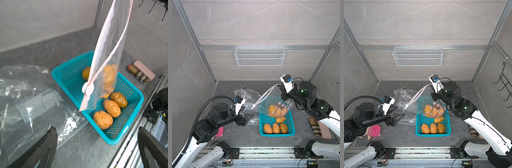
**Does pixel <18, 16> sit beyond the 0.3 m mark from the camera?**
yes

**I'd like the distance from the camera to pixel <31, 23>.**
0.572 m

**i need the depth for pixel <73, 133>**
0.390 m

